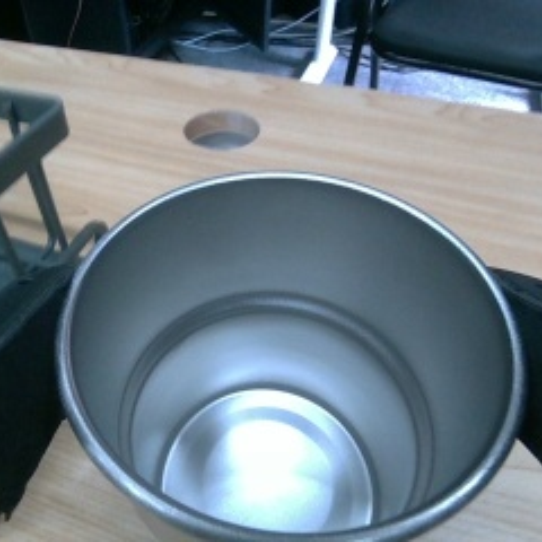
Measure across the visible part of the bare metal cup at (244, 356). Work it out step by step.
Real size: about 7.1 cm
Edges: (59, 356), (520, 356)
Size in the image = 520 - 59 = 461 px
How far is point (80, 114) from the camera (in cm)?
34.1
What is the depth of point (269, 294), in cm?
12.5
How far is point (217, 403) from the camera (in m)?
0.135
